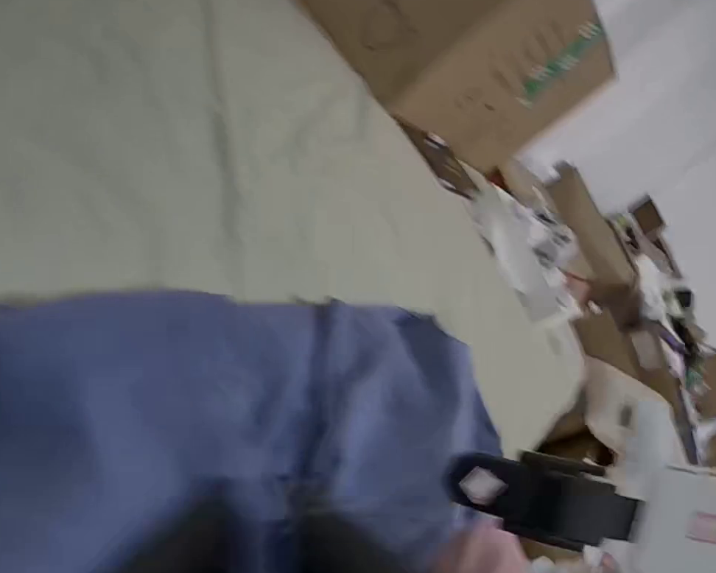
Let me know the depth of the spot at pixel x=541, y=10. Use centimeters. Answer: roughly 63.1 cm
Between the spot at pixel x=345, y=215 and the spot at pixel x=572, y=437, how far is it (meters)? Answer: roughly 1.047 m
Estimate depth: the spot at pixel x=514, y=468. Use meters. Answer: roughly 0.228 m
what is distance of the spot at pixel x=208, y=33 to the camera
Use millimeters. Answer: roughly 388 mm
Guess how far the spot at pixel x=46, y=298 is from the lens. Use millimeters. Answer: roughly 154 mm
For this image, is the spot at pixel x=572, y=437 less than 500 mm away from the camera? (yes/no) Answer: no
